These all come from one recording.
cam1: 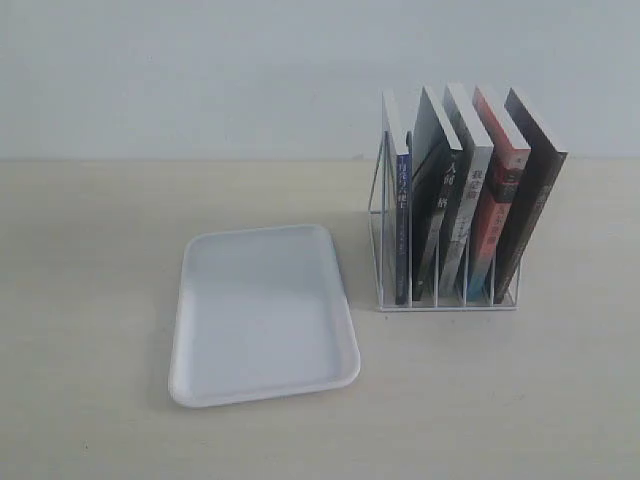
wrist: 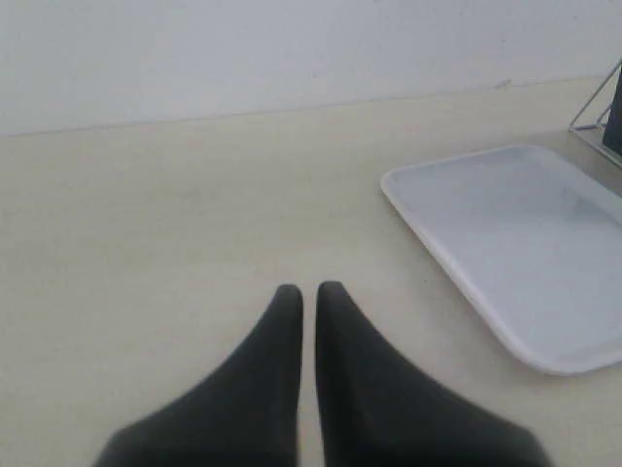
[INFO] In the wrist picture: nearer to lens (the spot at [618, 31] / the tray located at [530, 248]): tray located at [530, 248]
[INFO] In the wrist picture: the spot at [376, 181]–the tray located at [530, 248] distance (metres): 0.167
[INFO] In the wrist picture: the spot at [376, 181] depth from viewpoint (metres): 0.508
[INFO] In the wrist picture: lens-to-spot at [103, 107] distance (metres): 0.645
